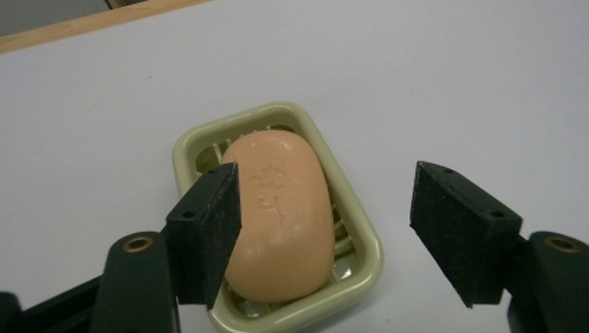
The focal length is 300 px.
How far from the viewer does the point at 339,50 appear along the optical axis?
0.260 meters

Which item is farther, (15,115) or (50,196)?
(15,115)

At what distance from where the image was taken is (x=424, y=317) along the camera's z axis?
0.497 ft

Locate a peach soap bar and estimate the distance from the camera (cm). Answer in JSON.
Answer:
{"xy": [281, 211], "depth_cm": 14.0}

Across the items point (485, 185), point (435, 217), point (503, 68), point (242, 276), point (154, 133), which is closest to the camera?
point (435, 217)

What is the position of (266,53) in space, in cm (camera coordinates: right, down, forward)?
(-2.4, -9.8, 26.1)

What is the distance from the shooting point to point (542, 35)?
26.3 cm

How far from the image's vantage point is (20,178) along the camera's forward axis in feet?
0.663

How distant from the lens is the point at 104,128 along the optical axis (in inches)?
8.76

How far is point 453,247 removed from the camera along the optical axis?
0.255ft

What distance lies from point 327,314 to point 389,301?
0.044 metres

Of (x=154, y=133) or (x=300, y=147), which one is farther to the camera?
(x=154, y=133)

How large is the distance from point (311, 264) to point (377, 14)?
0.252m

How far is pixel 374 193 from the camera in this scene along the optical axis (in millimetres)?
188

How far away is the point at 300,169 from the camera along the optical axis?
0.505ft

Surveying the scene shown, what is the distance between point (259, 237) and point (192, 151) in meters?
0.073

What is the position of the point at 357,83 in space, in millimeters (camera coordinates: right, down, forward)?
(51, -65, 238)

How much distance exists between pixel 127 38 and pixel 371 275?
0.960 feet
